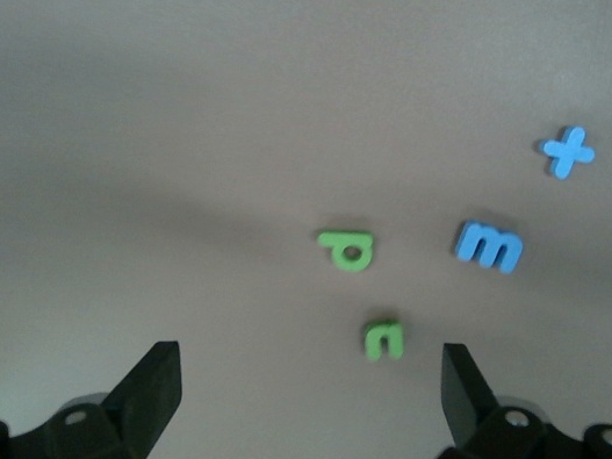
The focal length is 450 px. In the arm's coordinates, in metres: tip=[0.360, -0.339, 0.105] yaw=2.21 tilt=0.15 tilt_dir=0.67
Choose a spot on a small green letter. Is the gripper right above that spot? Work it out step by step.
Small green letter: at (342, 243)
Spot straight below the gripper: (321, 253)
Offset right in the image ~ 0.012 m
Offset up in the image ~ 0.008 m
Image right, in the arm's axes = (cos(yaw), sin(yaw)) = (cos(2.21), sin(2.21)) = (-0.597, 0.803)
Image up, in the arm's axes = (-sin(yaw), cos(yaw)) = (-0.803, -0.597)
Move = offset right * image right + offset up * image up = 0.012 * (-0.597, 0.803) + 0.008 * (-0.803, -0.597) = (-0.014, 0.005) m
New position = tip + move = (0.360, -0.339) + (-0.014, 0.005) = (0.346, -0.334) m
Distance to move = sqrt((-0.014)**2 + 0.005**2) = 0.015 m
Lined up (within 0.02 m)? 0.015 < 0.02, so yes
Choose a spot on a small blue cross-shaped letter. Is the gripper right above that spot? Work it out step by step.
Small blue cross-shaped letter: at (566, 152)
Spot straight below the gripper: (321, 253)
Offset right in the image ~ 0.141 m
Offset up in the image ~ 0.062 m
Image right, in the arm's axes = (cos(yaw), sin(yaw)) = (cos(2.21), sin(2.21)) = (-0.597, 0.803)
Image up, in the arm's axes = (-sin(yaw), cos(yaw)) = (-0.803, -0.597)
Move = offset right * image right + offset up * image up = 0.141 * (-0.597, 0.803) + 0.062 * (-0.803, -0.597) = (-0.134, 0.076) m
New position = tip + move = (0.360, -0.339) + (-0.134, 0.076) = (0.226, -0.263) m
Distance to move = sqrt((-0.134)**2 + 0.076**2) = 0.154 m
Lined up (within 0.02 m)? 0.154 >= 0.02, so no
